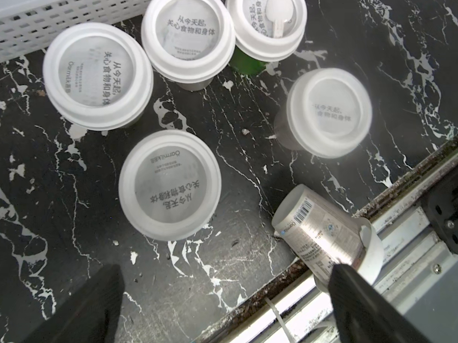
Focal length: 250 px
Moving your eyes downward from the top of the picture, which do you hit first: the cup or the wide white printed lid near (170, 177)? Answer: the cup
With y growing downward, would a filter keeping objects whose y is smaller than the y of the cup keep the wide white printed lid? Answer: no
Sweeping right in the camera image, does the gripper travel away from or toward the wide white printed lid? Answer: away from
